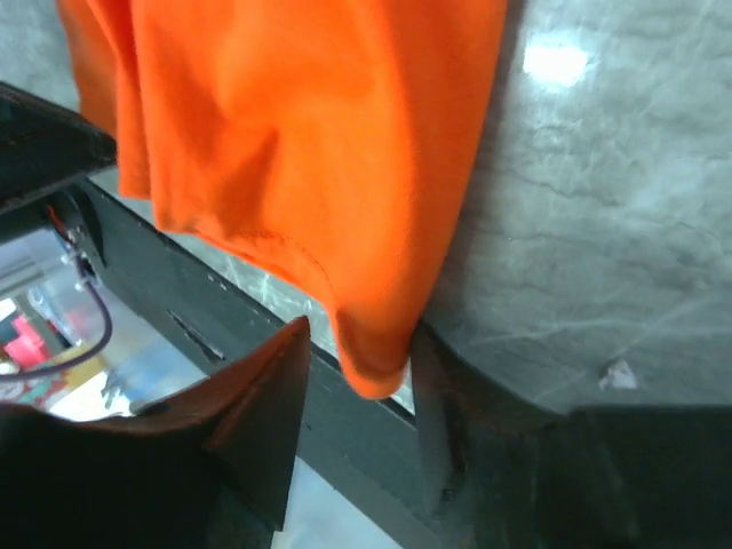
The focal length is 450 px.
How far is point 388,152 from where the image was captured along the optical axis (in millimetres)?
98

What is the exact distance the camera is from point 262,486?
0.09 meters

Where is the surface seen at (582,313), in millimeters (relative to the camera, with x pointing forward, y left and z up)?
(105, -49, -10)

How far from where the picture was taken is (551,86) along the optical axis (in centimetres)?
8.5

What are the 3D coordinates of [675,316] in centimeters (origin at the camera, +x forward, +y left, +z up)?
(9.1, -6.1, -0.9)

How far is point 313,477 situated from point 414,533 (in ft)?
0.30

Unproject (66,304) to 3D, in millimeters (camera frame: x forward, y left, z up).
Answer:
(671, 465, -49)

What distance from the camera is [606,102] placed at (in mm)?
80

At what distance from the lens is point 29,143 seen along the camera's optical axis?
0.19 metres

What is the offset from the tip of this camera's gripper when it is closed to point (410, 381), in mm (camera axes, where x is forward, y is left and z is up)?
(20, -18, -23)

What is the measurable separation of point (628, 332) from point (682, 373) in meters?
0.01

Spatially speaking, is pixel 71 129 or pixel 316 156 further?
pixel 71 129

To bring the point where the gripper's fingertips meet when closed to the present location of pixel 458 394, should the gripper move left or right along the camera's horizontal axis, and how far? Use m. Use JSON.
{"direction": "right", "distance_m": 0.020}

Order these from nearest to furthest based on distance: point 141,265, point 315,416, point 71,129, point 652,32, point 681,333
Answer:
point 652,32 < point 681,333 < point 71,129 < point 315,416 < point 141,265

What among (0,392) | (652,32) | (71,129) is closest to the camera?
(652,32)

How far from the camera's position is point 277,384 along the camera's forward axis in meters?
0.10

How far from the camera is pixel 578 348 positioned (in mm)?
111

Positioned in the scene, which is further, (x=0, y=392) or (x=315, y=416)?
(x=0, y=392)

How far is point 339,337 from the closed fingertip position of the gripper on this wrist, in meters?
0.007

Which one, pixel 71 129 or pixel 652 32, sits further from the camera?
pixel 71 129

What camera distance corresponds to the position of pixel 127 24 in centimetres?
14.2

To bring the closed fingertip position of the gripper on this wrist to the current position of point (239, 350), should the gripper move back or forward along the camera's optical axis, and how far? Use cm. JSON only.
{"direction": "forward", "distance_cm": 11.5}

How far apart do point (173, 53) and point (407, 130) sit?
0.08 meters

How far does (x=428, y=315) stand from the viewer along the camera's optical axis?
142 mm

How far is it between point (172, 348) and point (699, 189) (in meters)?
0.37

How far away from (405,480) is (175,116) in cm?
17.8
